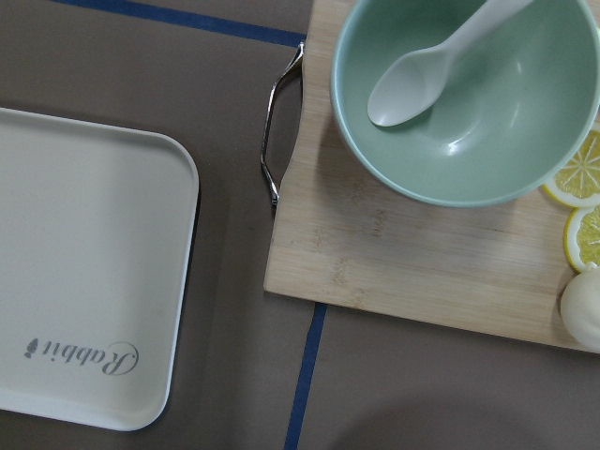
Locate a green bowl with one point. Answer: (469, 104)
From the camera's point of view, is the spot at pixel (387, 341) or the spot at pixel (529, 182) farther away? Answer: the spot at pixel (387, 341)
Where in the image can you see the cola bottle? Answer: This photo doesn't show any cola bottle.
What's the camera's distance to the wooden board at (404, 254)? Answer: ~0.301 m
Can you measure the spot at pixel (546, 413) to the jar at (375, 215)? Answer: I don't see a jar.
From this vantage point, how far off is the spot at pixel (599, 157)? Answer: ~0.291 m
